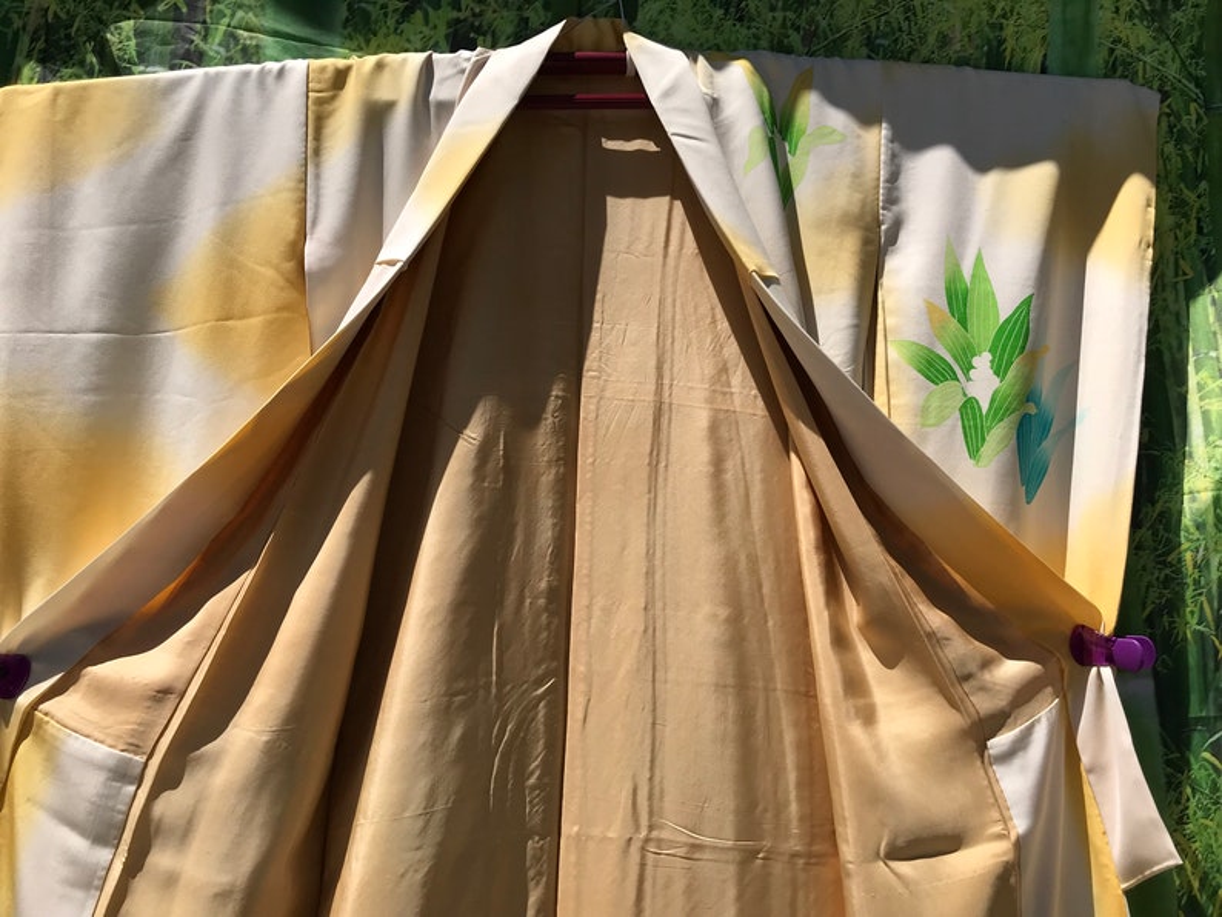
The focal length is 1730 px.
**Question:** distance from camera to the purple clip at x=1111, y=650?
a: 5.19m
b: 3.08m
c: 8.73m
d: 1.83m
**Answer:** d

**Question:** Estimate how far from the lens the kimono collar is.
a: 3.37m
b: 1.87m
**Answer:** b

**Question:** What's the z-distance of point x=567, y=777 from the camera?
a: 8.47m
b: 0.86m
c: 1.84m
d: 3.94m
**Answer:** c

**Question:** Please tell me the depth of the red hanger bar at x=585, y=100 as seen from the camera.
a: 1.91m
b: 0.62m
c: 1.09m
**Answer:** a

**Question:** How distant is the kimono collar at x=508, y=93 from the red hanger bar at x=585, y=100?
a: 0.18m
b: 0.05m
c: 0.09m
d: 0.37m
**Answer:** c

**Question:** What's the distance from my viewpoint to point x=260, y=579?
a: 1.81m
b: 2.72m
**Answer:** a

